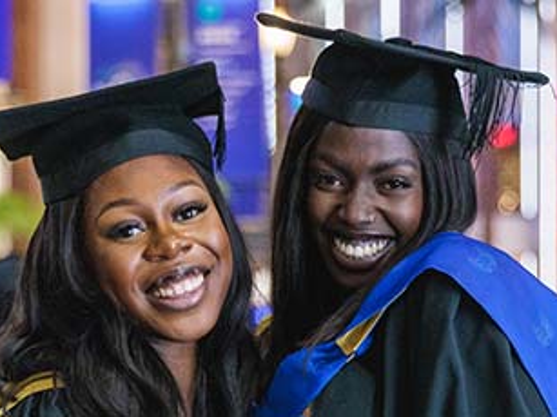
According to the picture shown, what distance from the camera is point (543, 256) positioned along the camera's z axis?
68.5 ft

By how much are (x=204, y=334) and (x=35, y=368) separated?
0.84 feet

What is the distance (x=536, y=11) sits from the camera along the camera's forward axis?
1937cm

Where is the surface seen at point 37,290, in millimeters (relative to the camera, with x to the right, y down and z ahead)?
(-349, 120, 2978)

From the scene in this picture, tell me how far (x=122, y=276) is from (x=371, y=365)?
45 cm

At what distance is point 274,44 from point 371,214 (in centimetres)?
1142

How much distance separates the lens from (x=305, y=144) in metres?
3.36

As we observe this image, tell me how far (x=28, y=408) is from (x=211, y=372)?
0.35 meters

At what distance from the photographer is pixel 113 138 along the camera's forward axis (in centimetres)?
294

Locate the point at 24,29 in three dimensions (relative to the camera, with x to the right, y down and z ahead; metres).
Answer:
(-1.56, -1.10, 12.60)

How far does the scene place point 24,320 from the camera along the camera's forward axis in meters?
2.98

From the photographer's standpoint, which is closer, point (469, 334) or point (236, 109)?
point (469, 334)

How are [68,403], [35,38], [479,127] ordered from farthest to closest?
[35,38], [479,127], [68,403]

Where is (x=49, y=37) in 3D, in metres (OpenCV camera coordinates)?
(-1.39, -1.04, 12.47)

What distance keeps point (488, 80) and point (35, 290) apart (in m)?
0.88

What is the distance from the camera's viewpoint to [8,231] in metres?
10.1

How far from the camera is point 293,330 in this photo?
343 cm

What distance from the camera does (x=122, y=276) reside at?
2.91m

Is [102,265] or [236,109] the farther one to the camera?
[236,109]

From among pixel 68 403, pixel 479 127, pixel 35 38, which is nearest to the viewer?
pixel 68 403

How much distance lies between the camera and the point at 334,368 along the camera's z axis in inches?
121

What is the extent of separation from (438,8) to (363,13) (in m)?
4.55

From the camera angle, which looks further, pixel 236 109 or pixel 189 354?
pixel 236 109
